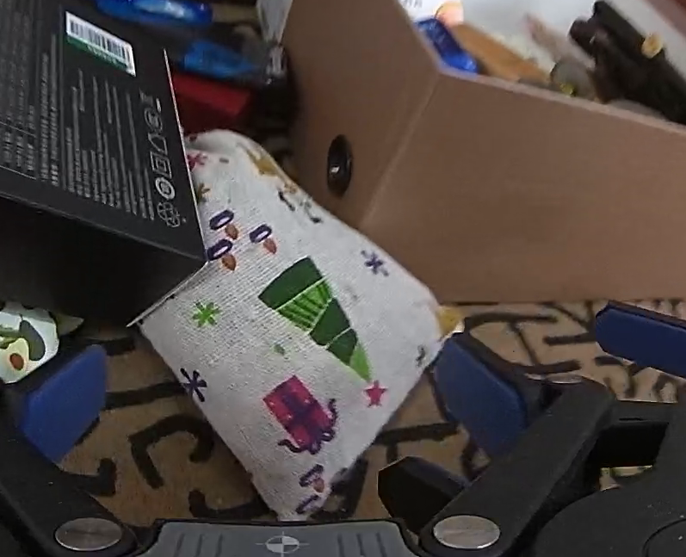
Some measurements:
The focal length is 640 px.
From where the picture was taken, the surface at (92, 440) is about 7.6 in away.
Looking at the surface at (511, 467) and the surface at (220, 34), the one further back is the surface at (220, 34).
Of the pair the surface at (544, 175) and the surface at (92, 529), the one farther out is the surface at (544, 175).
Of the pair the surface at (237, 114) and the surface at (496, 142), the one farther out is the surface at (237, 114).
The segment joining the surface at (237, 114) and the surface at (544, 175) has a length of 5.5 in.
The distance separating the surface at (220, 34) and the surface at (496, 142) is roughly 7.0 in.
The surface at (92, 529) lies at a distance from the surface at (511, 467) of about 2.0 in.
